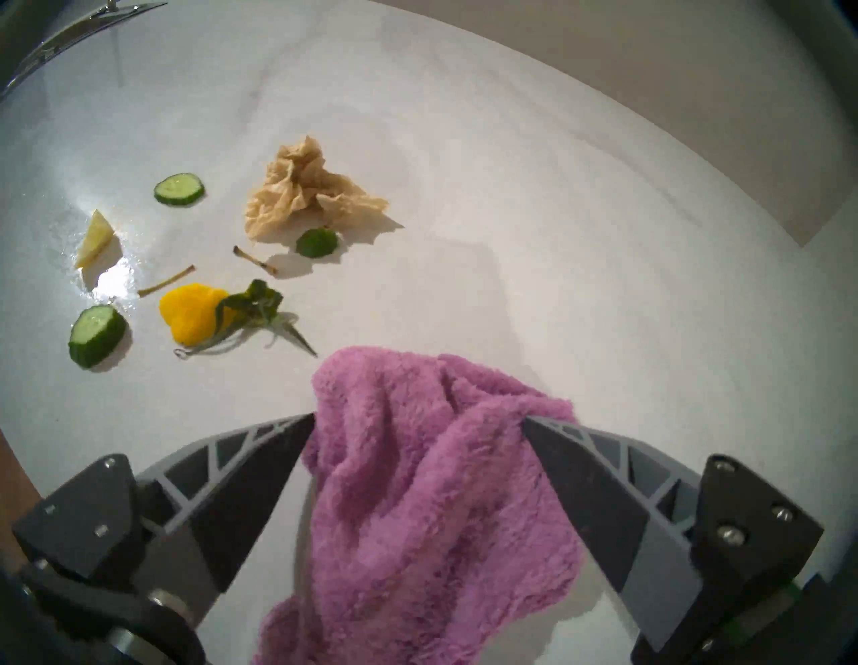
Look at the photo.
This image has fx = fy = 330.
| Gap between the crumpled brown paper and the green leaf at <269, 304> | 3.4 centimetres |
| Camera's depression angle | 56° |
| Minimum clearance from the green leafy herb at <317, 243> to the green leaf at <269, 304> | 3.3 centimetres |
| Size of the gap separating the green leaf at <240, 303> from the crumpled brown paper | 3.6 centimetres |
